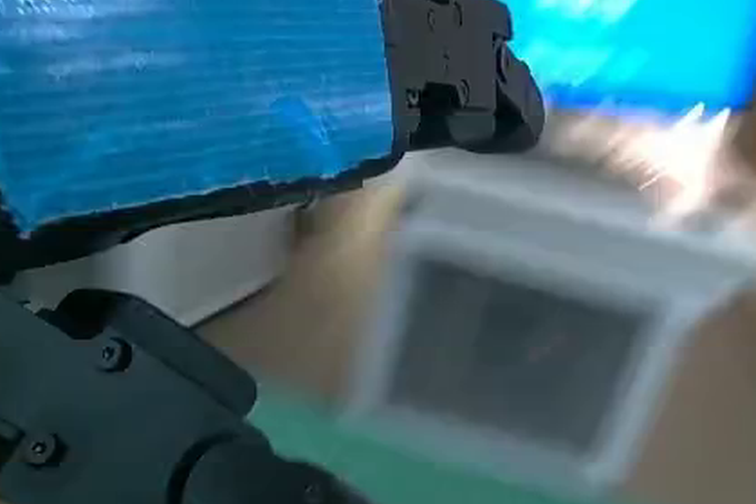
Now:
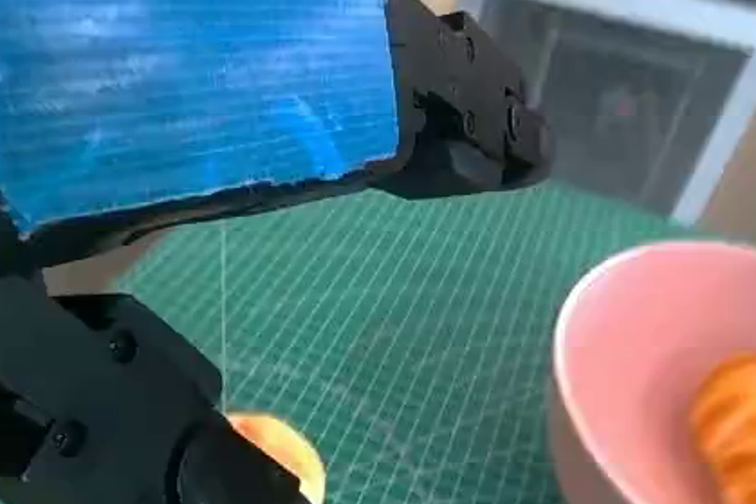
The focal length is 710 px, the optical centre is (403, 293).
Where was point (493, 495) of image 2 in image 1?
out of view
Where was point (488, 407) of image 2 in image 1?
out of view
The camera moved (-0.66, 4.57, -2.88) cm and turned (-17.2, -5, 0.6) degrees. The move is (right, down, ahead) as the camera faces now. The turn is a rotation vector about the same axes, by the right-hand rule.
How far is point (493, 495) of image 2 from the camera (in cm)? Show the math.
Same point in image 1: out of view, so can't triangulate
Estimated depth: about 32.6 cm
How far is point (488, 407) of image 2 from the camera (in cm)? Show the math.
Same point in image 1: out of view, so can't triangulate
Estimated depth: about 36.3 cm
